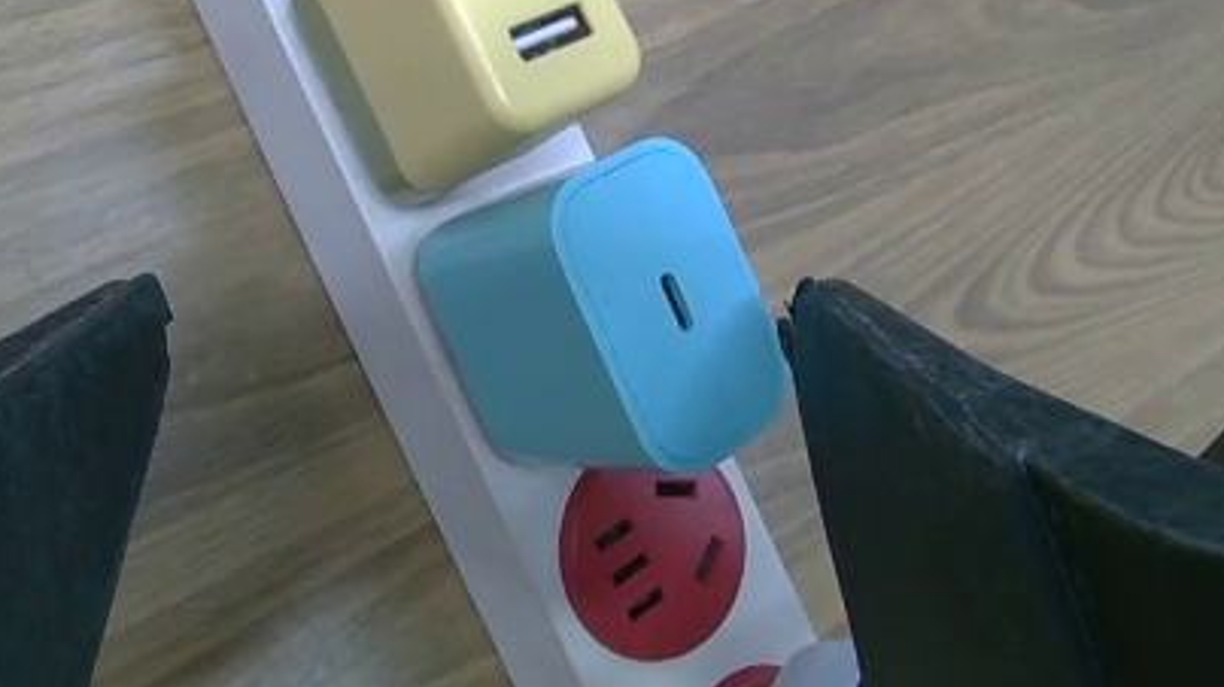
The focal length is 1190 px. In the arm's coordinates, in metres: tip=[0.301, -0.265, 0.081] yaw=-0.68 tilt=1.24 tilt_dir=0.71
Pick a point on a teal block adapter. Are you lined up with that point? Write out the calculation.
Teal block adapter: pixel (593, 299)
Spot straight below the gripper: (306, 371)
Gap right in the picture ≈ 0.014 m
Gap up in the picture ≈ 0.001 m
Picture right, in the arm's axes = (cos(yaw), sin(yaw)) = (cos(-0.68), sin(-0.68)) = (0.778, -0.629)
Picture up, in the arm's axes = (-sin(yaw), cos(yaw)) = (0.629, 0.778)
Move = gap right × picture right + gap up × picture up = 0.014 × (0.778, -0.629) + 0.001 × (0.629, 0.778) = (0.012, -0.008) m
Target = tip + move = (0.301, -0.265) + (0.012, -0.008) = (0.313, -0.273) m
Distance to move = √(0.012² + (-0.008)²) = 0.014 m
Lined up (within 0.02 m)? 0.014 < 0.02, so yes
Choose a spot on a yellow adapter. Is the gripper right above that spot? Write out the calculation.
Yellow adapter: pixel (460, 4)
Spot straight below the gripper: (306, 371)
Gap right in the picture ≈ -0.006 m (as if seen from straight overhead; perspective puts the point's pixel right of the landing spot)
Gap up in the picture ≈ 0.036 m
Picture right, in the arm's axes = (cos(yaw), sin(yaw)) = (cos(-0.68), sin(-0.68)) = (0.778, -0.629)
Picture up, in the arm's axes = (-sin(yaw), cos(yaw)) = (0.629, 0.778)
Move = gap right × picture right + gap up × picture up = -0.006 × (0.778, -0.629) + 0.036 × (0.629, 0.778) = (0.018, 0.032) m
Target = tip + move = (0.301, -0.265) + (0.018, 0.032) = (0.319, -0.233) m
Distance to move = √(0.018² + 0.032²) = 0.037 m
Lined up (within 0.02 m)? 0.037 ≥ 0.02, so no
